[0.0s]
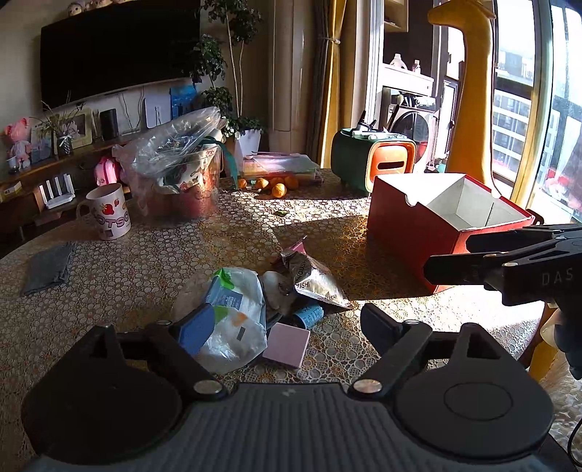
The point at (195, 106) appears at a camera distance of 1.711 meters.
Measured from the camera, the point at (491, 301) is 0.335 meters away.
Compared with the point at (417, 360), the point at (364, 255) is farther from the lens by 0.364 meters.
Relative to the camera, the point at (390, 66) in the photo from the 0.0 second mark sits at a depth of 1.548 meters.
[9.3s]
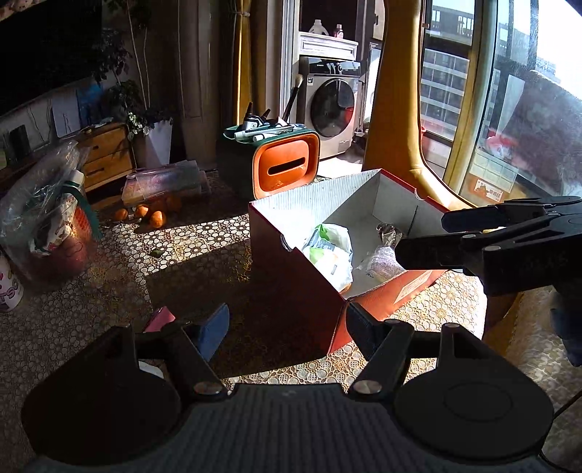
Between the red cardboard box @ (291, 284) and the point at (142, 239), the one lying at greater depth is the point at (142, 239).
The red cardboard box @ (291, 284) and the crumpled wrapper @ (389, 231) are 0.200 meters apart.
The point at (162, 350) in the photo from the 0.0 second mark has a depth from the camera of 0.076 meters.
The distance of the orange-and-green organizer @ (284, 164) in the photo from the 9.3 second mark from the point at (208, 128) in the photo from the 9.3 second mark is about 1.313 meters.
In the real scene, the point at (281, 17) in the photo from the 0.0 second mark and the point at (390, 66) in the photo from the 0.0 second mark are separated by 0.833 meters, point to point.
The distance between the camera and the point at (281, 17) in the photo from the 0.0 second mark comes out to 1.337 meters.
